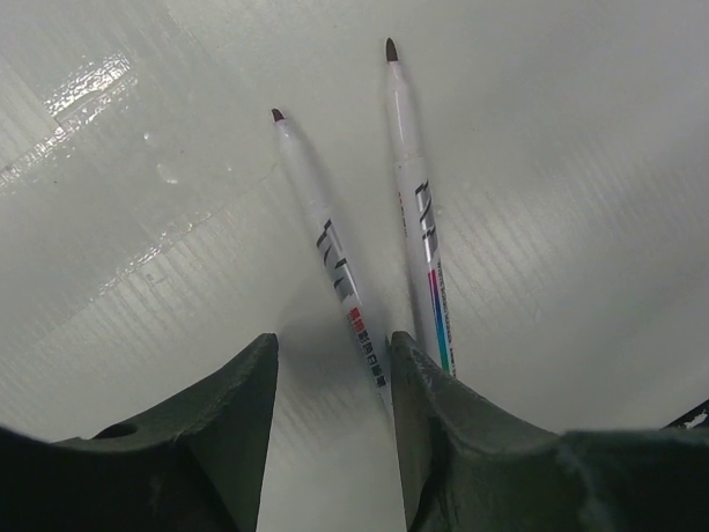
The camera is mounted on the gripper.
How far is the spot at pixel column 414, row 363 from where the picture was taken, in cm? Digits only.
11.0
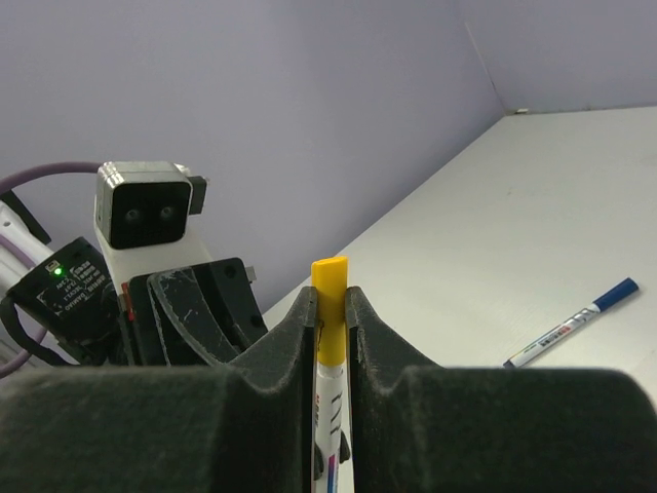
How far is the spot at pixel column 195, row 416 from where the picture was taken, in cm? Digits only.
3.4
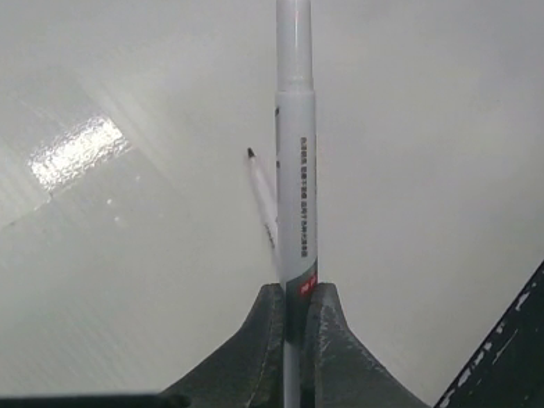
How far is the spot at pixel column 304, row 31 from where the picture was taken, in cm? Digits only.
12.6
